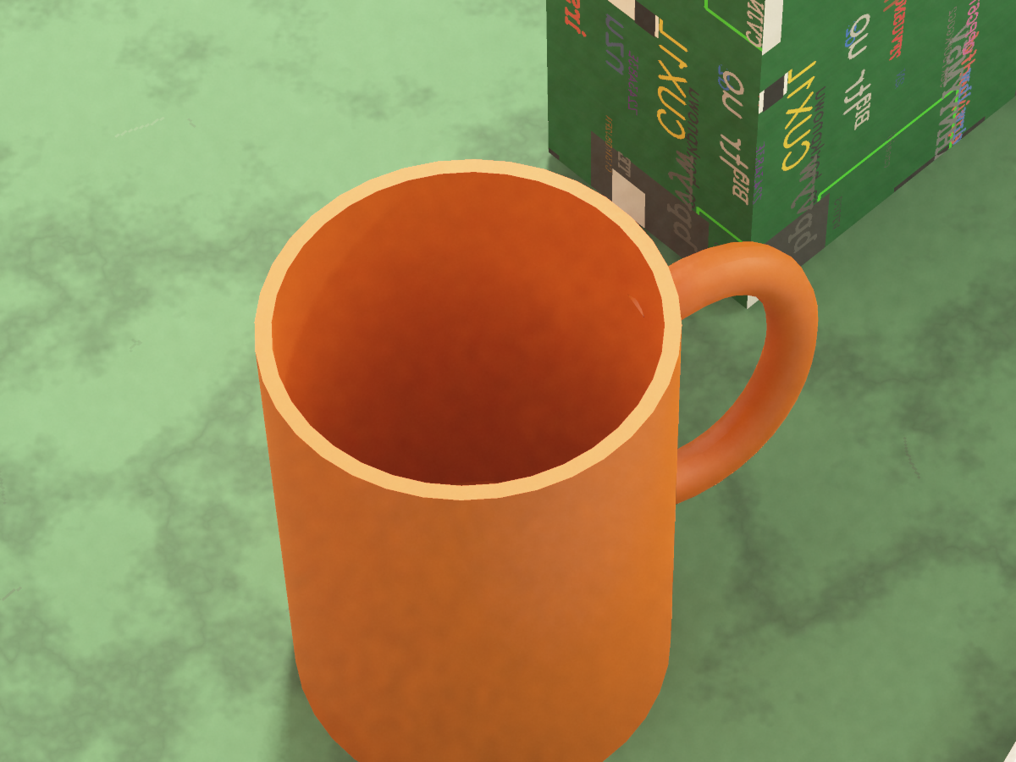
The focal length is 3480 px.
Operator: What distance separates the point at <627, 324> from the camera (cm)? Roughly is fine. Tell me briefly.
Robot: Somewhere near 65 centimetres.
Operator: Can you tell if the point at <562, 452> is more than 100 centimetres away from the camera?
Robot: no
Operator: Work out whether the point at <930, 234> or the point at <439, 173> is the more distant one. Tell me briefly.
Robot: The point at <930, 234>, by depth.
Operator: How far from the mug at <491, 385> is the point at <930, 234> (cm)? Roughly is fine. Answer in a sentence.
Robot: I get 12 centimetres.
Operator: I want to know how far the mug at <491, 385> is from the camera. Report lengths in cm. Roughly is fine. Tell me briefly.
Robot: Depth: 69 centimetres.
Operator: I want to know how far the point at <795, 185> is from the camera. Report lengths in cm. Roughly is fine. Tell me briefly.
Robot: Approximately 72 centimetres.
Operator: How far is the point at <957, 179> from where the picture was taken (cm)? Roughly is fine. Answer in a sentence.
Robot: The camera is 77 centimetres from the point at <957, 179>.
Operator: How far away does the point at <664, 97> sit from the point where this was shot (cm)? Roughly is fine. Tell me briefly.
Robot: Estimated at 72 centimetres.
